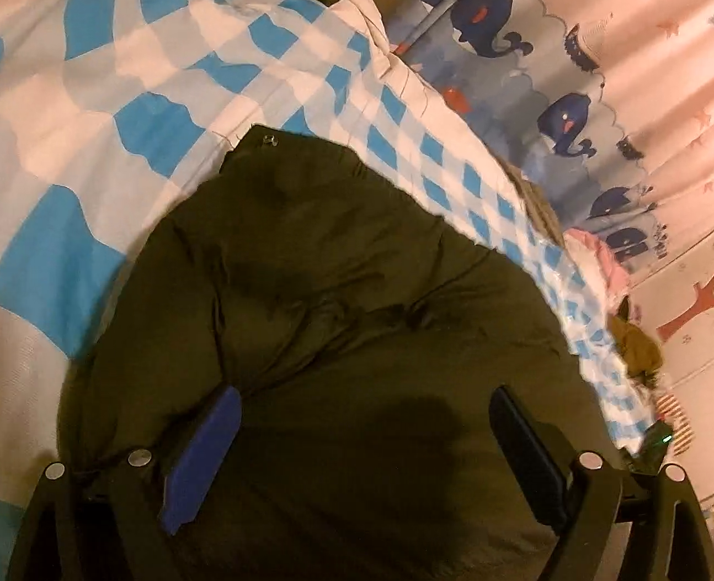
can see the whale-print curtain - Yes.
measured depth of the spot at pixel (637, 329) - 116.2 cm.
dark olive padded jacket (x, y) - (343, 290)
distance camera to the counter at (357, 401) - Counter not found.
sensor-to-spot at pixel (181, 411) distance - 9.2 cm.
